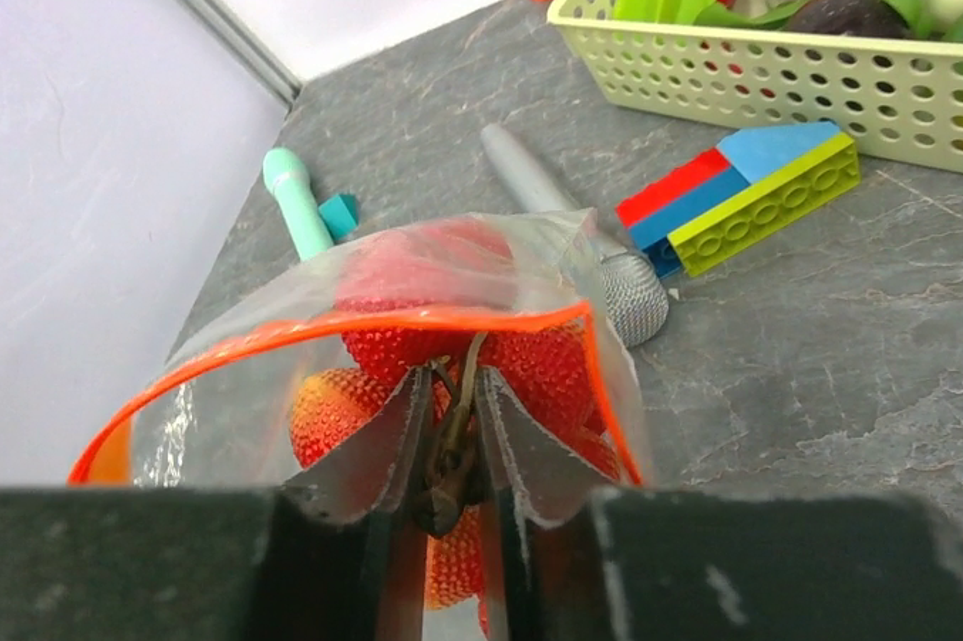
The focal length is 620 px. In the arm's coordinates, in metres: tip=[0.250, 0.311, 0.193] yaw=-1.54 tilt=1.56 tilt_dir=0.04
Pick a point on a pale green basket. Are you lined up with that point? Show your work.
Pale green basket: at (943, 105)
Where the gripper would land if lowered straight down: (454, 379)
Gap right in the image ≈ 0.160 m
Gap up in the image ≈ 0.148 m
Image right, in the arm's axes = (cos(yaw), sin(yaw)) = (cos(-1.54), sin(-1.54)) = (0.031, -1.000)
Image up, in the arm's axes = (-sin(yaw), cos(yaw)) = (1.000, 0.031)
Move = gap right × image right + gap up × image up = 0.160 × (0.031, -1.000) + 0.148 × (1.000, 0.031) = (0.153, -0.155) m
Target = tip + move = (0.250, 0.311) + (0.153, -0.155) = (0.403, 0.156) m
Distance to move = √(0.153² + (-0.155)²) = 0.218 m
Lined up (within 0.02 m)? 0.218 ≥ 0.02, so no
